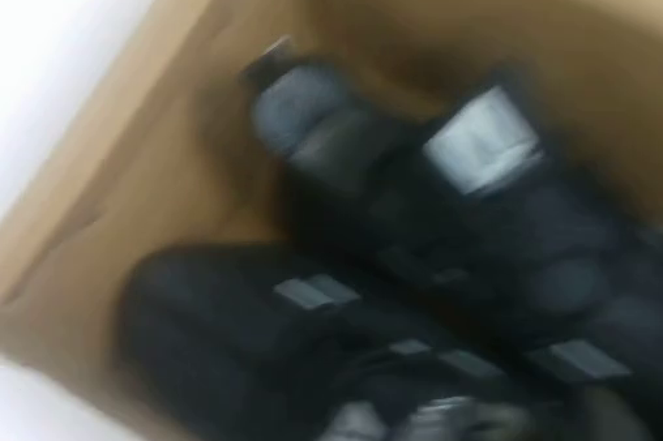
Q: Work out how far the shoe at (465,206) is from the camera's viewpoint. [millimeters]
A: 317 millimeters
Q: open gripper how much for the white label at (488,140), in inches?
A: 1.4 inches
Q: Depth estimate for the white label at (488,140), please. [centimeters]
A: 30.3 centimeters
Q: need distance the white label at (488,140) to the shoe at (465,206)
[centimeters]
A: 2.9 centimeters
